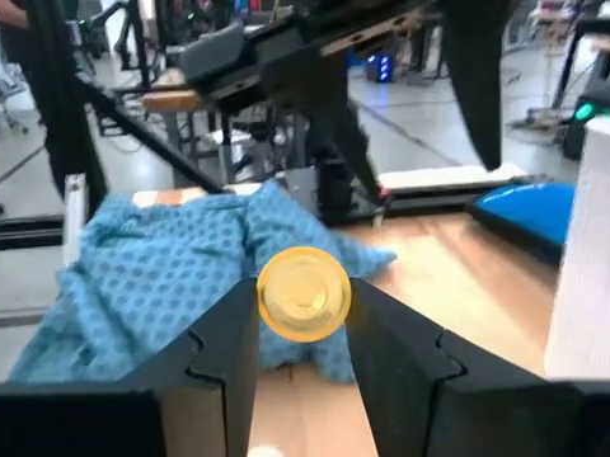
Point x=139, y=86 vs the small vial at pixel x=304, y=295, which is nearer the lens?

the small vial at pixel x=304, y=295

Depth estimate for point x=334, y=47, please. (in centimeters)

20.4 cm

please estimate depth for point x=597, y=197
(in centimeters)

29.0 cm

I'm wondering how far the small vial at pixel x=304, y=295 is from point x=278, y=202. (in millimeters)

348 mm

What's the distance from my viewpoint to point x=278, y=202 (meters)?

0.446 m

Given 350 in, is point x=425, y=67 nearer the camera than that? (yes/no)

yes

